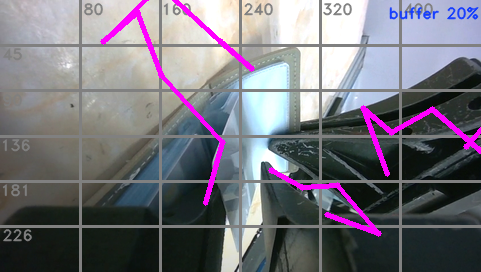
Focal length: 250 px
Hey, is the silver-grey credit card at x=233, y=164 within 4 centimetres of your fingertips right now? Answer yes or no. Yes.
